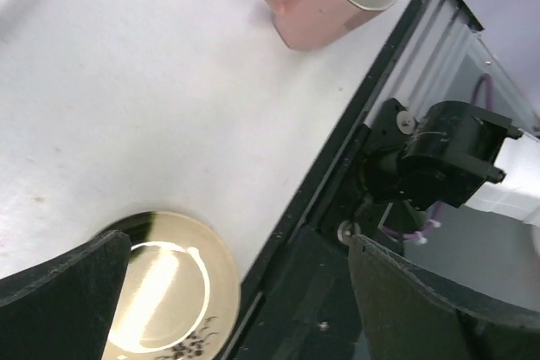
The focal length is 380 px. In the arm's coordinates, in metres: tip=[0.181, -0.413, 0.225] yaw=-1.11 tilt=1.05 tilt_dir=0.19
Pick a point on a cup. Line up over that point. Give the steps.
Cup: at (319, 12)
Where the gripper would land: (149, 239)
Error right in the picture ≈ 0.126 m
Error up in the picture ≈ 0.201 m
Picture right, in the arm's axes = (cos(yaw), sin(yaw)) = (cos(-1.11), sin(-1.11)) = (0.445, -0.896)
Picture up, in the arm's axes = (-sin(yaw), cos(yaw)) = (0.896, 0.445)
Move = error right × picture right + error up × picture up = 0.126 × (0.445, -0.896) + 0.201 × (0.896, 0.445) = (0.236, -0.023) m
Target = tip + move = (0.181, -0.413) + (0.236, -0.023) = (0.417, -0.436) m
Distance to move = √(0.236² + (-0.023)²) = 0.237 m
Lined up to begin with (within 0.02 m)? 0.237 ≥ 0.02, so no
